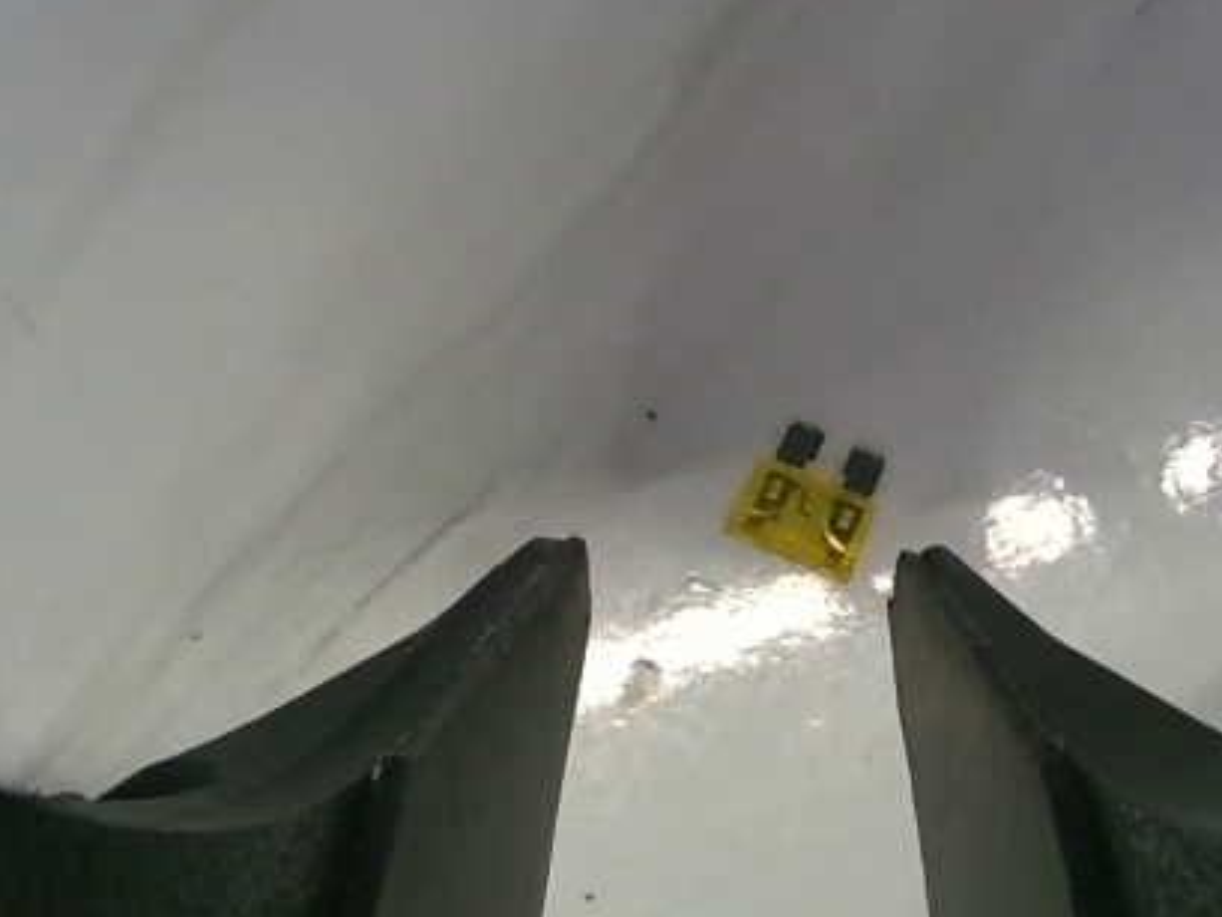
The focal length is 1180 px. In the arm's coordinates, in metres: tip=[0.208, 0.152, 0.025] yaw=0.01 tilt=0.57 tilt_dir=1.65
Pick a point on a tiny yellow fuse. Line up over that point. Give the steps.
Tiny yellow fuse: pixel (802, 512)
Going straight down, the gripper lands at: (726, 522)
Error right in the picture: about 0.011 m
Error up in the picture: about 0.002 m
Picture right, in the arm's axes = (cos(yaw), sin(yaw)) = (cos(0.01), sin(0.01)) = (1.000, 0.010)
Picture up, in the arm's axes = (-sin(yaw), cos(yaw)) = (-0.010, 1.000)
Move = error right * picture right + error up * picture up = 0.011 * (1.000, 0.010) + 0.002 * (-0.010, 1.000) = (0.011, 0.002) m
Goal = tip + move = (0.208, 0.152) + (0.011, 0.002) = (0.219, 0.154) m
Distance to move = sqrt(0.011^2 + 0.002^2) = 0.011 m
Lined up before the move (within 0.02 m)? 0.011 < 0.02, so yes
